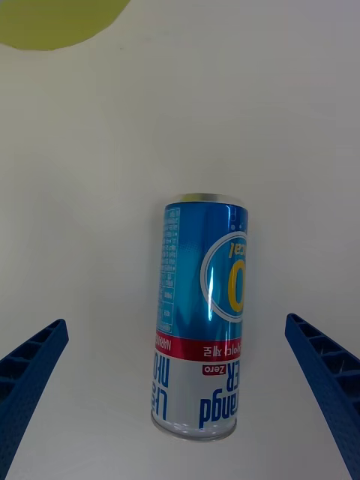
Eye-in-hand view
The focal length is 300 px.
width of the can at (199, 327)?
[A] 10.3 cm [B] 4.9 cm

[B]

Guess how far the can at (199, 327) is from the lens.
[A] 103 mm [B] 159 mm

[B]

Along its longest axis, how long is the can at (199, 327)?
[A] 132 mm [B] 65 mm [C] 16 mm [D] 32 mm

[A]

